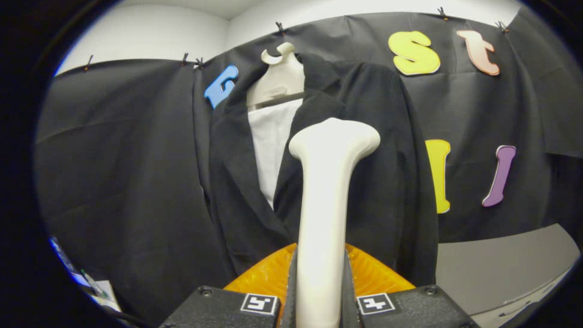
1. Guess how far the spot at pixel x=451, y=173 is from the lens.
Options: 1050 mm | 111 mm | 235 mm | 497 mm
497 mm
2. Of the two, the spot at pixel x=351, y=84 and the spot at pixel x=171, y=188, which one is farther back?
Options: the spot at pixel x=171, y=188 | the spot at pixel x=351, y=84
the spot at pixel x=171, y=188
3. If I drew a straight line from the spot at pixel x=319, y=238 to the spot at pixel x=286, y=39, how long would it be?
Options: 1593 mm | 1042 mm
1042 mm
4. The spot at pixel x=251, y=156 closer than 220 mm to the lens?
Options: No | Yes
No
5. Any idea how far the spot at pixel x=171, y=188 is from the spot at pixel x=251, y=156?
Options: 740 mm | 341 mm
740 mm
